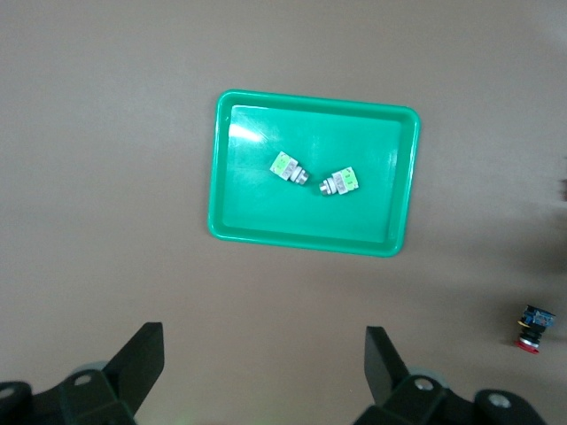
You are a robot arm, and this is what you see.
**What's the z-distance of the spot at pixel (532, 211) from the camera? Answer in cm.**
60.0 cm.

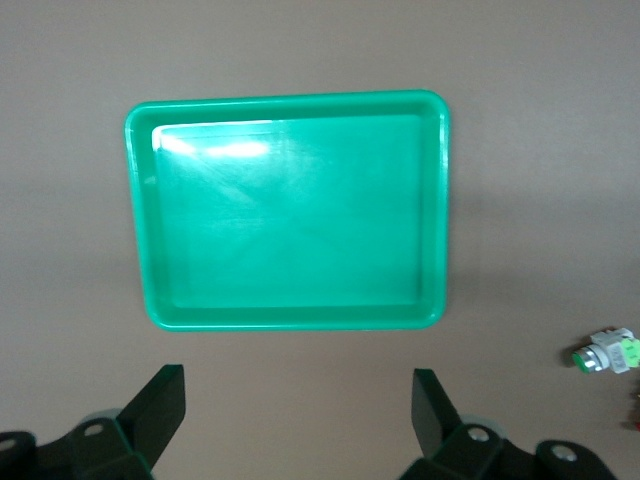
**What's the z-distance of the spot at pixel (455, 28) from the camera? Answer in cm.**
39.3 cm.

